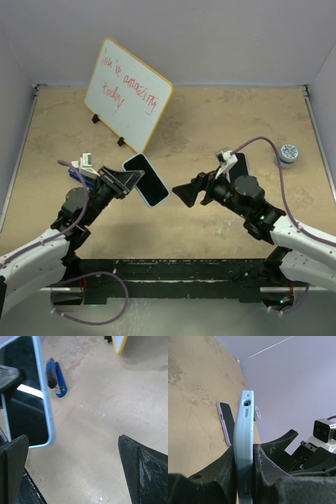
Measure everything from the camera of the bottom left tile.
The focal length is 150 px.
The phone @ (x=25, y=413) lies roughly 0.084 metres from the fingertips.
